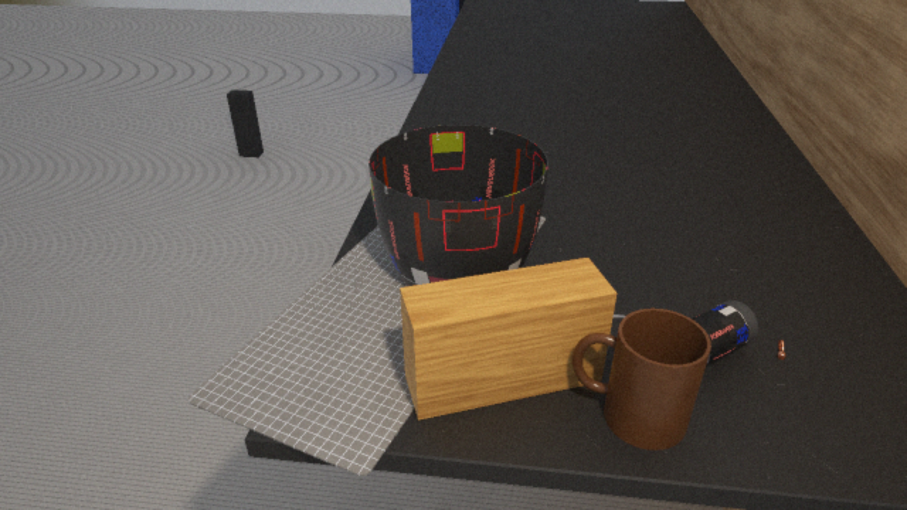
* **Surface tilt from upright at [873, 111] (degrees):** 0
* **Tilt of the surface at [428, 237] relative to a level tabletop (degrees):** 85
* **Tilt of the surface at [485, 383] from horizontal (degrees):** 90
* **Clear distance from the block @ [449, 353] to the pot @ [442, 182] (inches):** 2.9
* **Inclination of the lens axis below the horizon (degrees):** 34
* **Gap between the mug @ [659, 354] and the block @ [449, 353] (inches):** 0.3
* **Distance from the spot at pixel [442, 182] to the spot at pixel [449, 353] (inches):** 13.5
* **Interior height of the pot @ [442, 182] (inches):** 5.7
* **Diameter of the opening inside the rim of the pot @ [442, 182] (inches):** 8.0
